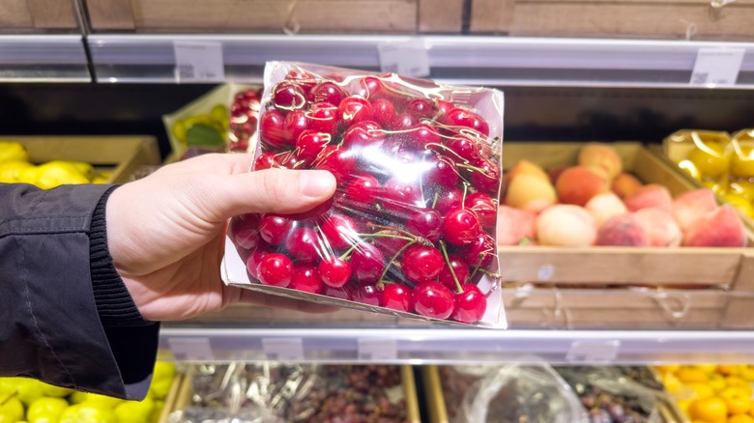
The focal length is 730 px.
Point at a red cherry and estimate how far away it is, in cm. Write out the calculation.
Pixel: (465, 121)
Endpoints: (443, 115), (488, 126)
Apparent size = √((488 − 443)² + (126 − 115)²) = 46 px
Physical size ≈ 2.9 cm
Depth = focal length × physical size / apparent size = 730 × 2.9 / 46 = 46.0 cm
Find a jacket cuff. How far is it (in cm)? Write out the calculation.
Pixel: (109, 276)
Endpoints: (100, 199), (121, 325)
Apparent size = √((121 − 100)² + (325 − 199)²) = 128 px
Physical size ≈ 8.5 cm
Depth = focal length × physical size / apparent size = 730 × 8.5 / 128 = 48.5 cm
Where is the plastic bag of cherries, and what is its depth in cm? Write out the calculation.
Pixel: (380, 195)
Endpoints: (260, 112), (498, 278)
Apparent size = √((498 − 260)² + (278 − 112)²) = 290 px
Physical size ≈ 17.2 cm
Depth = focal length × physical size / apparent size = 730 × 17.2 / 290 = 43.3 cm
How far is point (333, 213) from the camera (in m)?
0.428
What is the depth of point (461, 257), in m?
0.442
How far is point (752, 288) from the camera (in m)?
0.612
